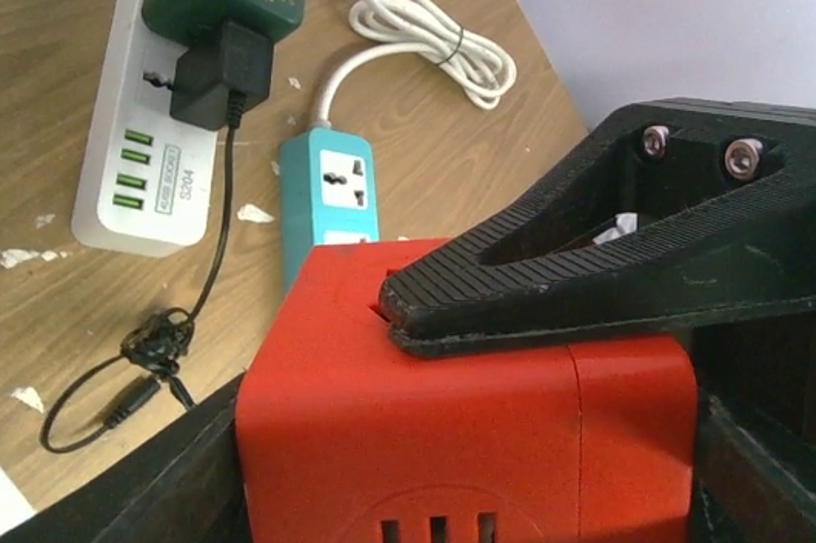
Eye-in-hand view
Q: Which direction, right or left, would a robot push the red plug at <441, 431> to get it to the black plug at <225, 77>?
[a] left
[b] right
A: a
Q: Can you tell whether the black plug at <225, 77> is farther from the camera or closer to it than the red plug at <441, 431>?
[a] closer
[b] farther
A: b
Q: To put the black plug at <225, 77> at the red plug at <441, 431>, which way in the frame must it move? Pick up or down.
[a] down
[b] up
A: a
